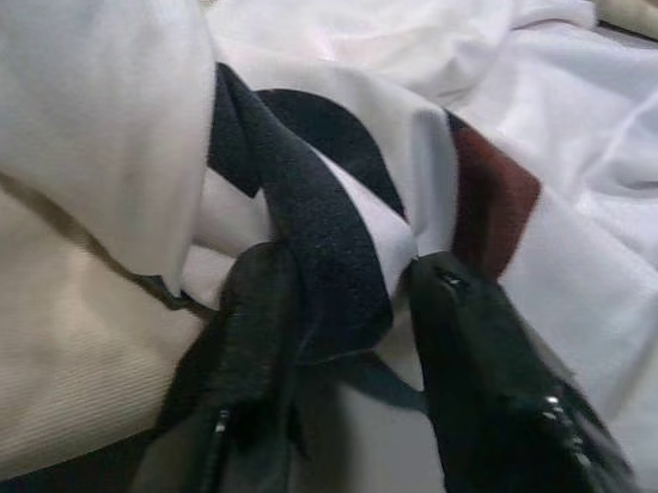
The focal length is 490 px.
Say the depth of point x=141, y=67. Measure in m. I'd say 0.086 m.
What's the distance to point x=292, y=171 from the camera position, in m? Estimated at 0.092 m.
Please tell me the depth of point x=320, y=470 as seen from the camera. Measure in m. It's roughly 0.121 m from the lens.
